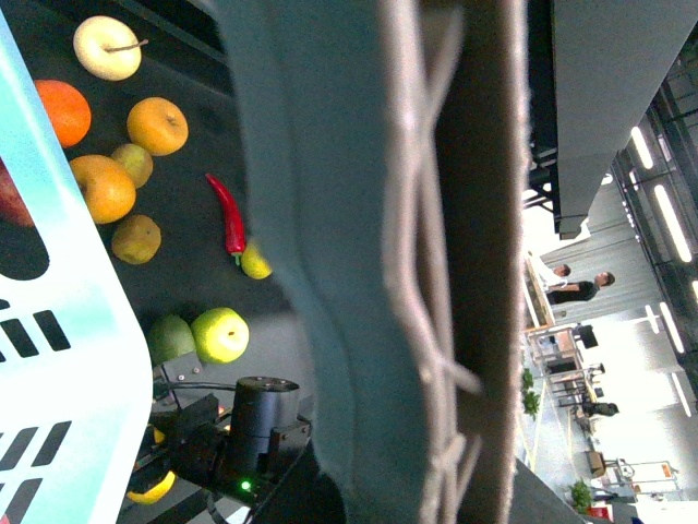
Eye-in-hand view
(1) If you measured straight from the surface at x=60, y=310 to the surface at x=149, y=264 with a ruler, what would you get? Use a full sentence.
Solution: The estimated distance from the surface at x=149, y=264 to the surface at x=60, y=310 is 0.380 m.
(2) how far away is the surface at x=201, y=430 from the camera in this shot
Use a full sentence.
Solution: From where the picture was taken, the surface at x=201, y=430 is about 0.361 m away.
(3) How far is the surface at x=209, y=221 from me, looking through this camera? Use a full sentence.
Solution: Looking through the camera, the surface at x=209, y=221 is about 0.697 m away.
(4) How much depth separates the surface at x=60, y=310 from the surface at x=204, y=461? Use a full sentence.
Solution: Taking the surface at x=60, y=310 as the reference, the surface at x=204, y=461 is farther away by 0.129 m.
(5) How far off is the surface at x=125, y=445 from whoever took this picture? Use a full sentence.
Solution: From the viewpoint of this photo, the surface at x=125, y=445 is 0.202 m away.
